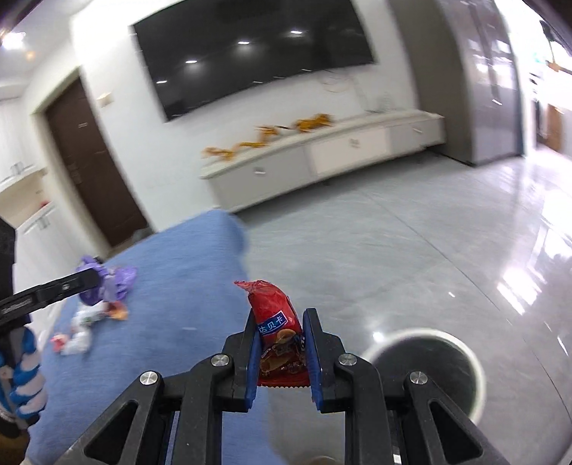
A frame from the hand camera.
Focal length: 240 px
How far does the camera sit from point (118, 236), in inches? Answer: 84.6 inches
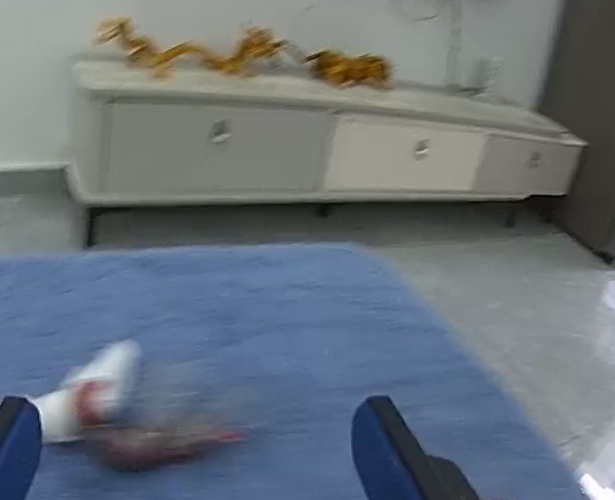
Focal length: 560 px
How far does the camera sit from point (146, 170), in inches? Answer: 49.1 inches
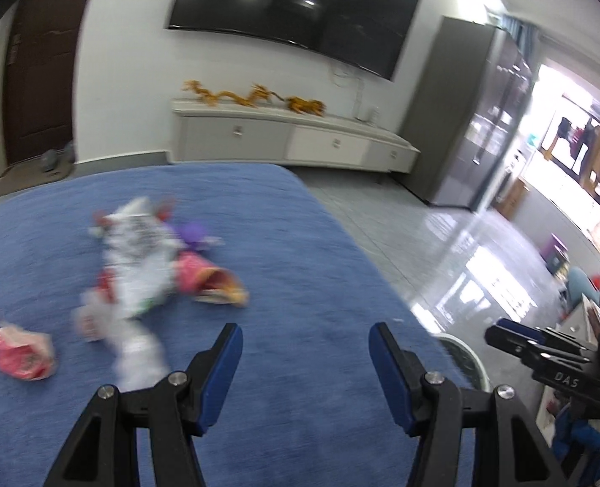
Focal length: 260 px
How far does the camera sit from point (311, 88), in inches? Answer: 57.9 inches
